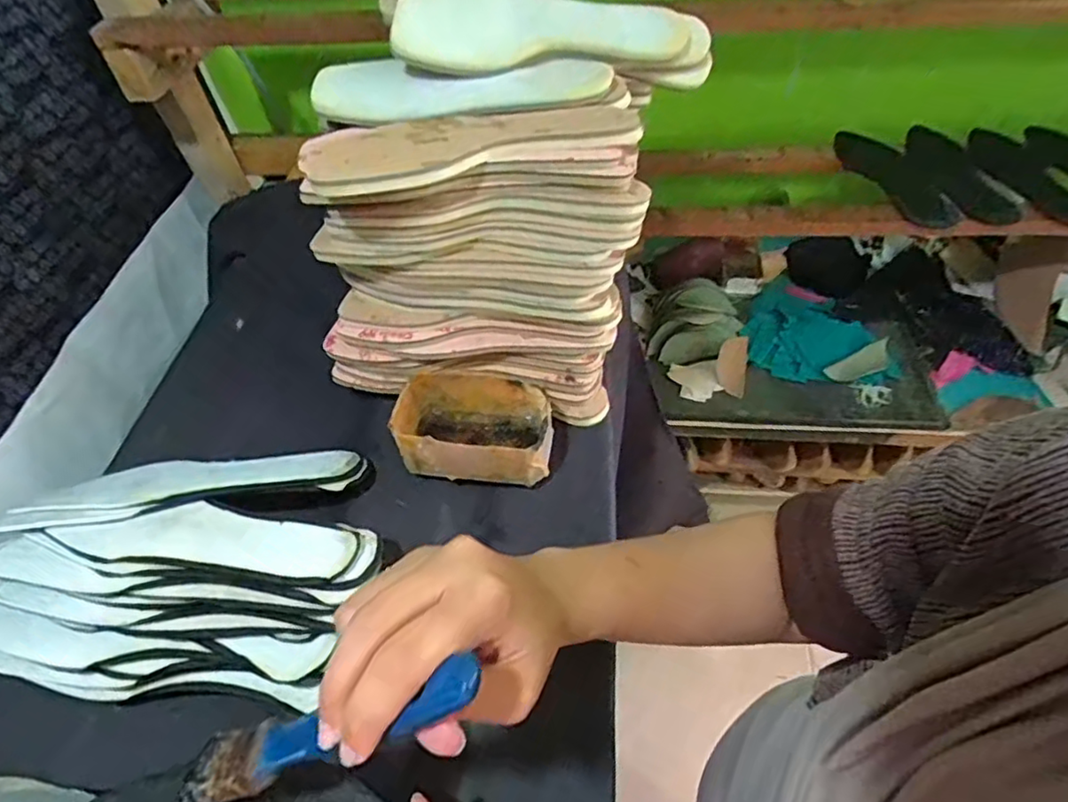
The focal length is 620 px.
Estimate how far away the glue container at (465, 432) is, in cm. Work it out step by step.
Endpoints: (388, 422), (553, 436)
True size ≈ 14.1 cm
Size in pixels = √((553 - 388)² + (436 - 422)²) = 166 px
Distance from the camera = focal length × true size / size in pixels = 620 × 14.1 / 166 = 52.7 cm
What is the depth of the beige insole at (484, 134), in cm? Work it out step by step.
Endpoints: (297, 162), (641, 119)
True size ≈ 24.9 cm
Size in pixels = √((641 - 297)² + (162 - 119)²) = 347 px
Distance from the camera = focal length × true size / size in pixels = 620 × 24.9 / 347 = 44.5 cm
